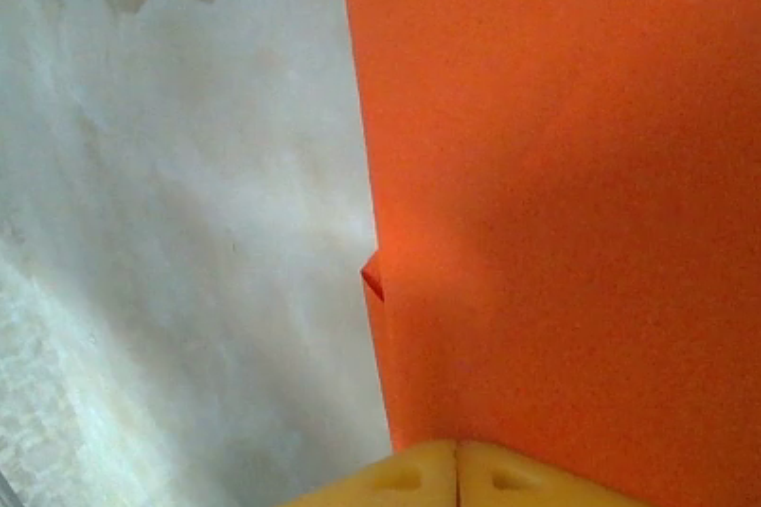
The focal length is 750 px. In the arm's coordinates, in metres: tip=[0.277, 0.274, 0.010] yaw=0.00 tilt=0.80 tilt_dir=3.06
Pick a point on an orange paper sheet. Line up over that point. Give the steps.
Orange paper sheet: pixel (705, 2)
Spot straight below the gripper: (469, 470)
Offset right in the picture ≈ 0.024 m
Offset up in the picture ≈ 0.060 m
Picture right, in the arm's axes = (cos(yaw), sin(yaw)) = (cos(0.00), sin(0.00)) = (1.000, 0.000)
Picture up, in the arm's axes = (-sin(yaw), cos(yaw)) = (0.000, 1.000)
Move = offset right × picture right + offset up × picture up = 0.024 × (1.000, 0.000) + 0.060 × (0.000, 1.000) = (0.024, 0.060) m
New position = tip + move = (0.277, 0.274) + (0.024, 0.060) = (0.301, 0.334) m
Distance to move = √(0.024² + 0.060²) = 0.065 m
Lined up already (within 0.02 m)? 0.065 ≥ 0.02, so no
